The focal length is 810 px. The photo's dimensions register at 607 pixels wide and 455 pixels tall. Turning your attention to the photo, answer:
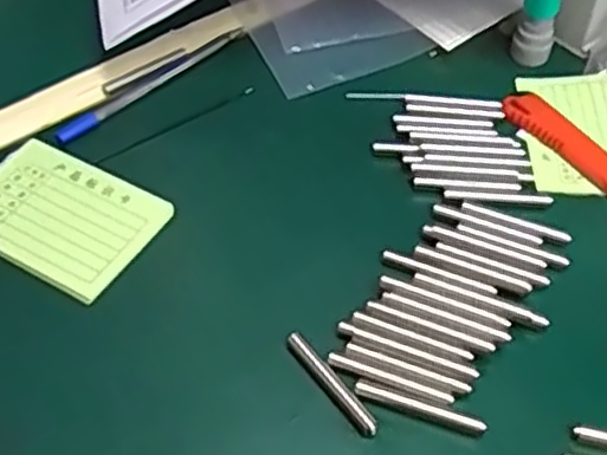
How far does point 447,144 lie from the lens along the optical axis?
0.460 metres

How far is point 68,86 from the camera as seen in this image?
1.641 feet

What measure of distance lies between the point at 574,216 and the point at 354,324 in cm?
14.1

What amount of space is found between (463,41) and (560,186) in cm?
12.8

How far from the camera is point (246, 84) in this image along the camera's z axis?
0.502 meters

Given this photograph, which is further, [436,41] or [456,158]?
[436,41]

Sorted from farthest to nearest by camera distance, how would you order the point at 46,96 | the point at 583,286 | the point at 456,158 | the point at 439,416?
the point at 46,96
the point at 456,158
the point at 583,286
the point at 439,416

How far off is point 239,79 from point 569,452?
290 mm

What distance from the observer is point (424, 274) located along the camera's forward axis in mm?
398

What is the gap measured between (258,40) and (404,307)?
23.0 cm

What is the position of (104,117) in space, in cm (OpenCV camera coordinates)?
(-11.7, -6.5, 48.5)

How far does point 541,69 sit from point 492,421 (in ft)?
0.848

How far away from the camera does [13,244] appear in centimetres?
42.3

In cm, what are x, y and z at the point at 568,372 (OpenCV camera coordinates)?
(12.1, 6.6, 37.0)

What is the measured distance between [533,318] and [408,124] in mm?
147

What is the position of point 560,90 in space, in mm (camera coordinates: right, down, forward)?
(161, -86, 497)

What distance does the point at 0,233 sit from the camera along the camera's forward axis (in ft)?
1.397

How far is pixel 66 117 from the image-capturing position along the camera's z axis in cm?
48.8

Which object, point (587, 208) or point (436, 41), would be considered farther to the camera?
point (436, 41)

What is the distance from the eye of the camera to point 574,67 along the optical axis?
0.520m

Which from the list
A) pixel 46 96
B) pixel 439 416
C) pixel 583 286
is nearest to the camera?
pixel 439 416

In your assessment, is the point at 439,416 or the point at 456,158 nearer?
the point at 439,416

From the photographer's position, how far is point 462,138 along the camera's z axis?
0.463m
